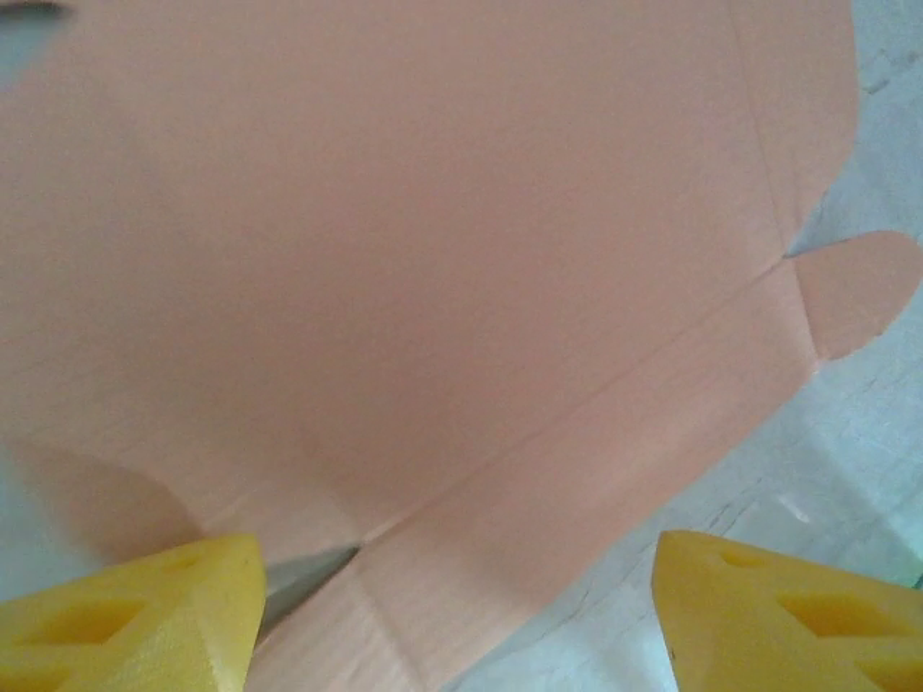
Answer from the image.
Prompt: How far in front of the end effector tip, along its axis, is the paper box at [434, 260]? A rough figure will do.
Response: Looks like 4 cm.

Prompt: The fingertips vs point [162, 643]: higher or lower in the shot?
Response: The fingertips are higher in the shot.

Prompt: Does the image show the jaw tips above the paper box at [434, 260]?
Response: No.

